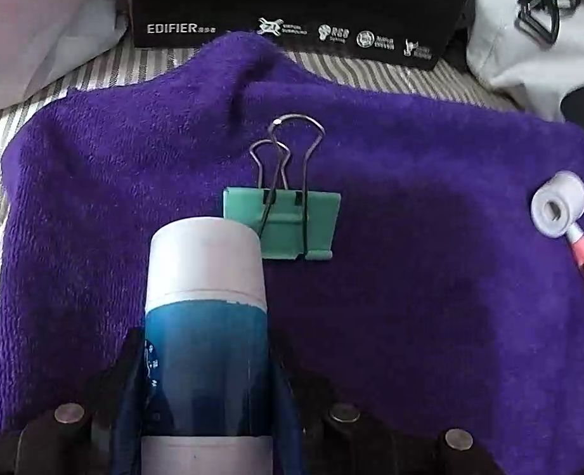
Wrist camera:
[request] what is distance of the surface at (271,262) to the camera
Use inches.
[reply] Maybe 5.7 inches.
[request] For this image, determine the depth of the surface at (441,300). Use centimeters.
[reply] Approximately 15.6 centimeters.
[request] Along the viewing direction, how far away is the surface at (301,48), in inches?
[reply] Approximately 8.9 inches.
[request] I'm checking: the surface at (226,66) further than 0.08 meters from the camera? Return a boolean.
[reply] True
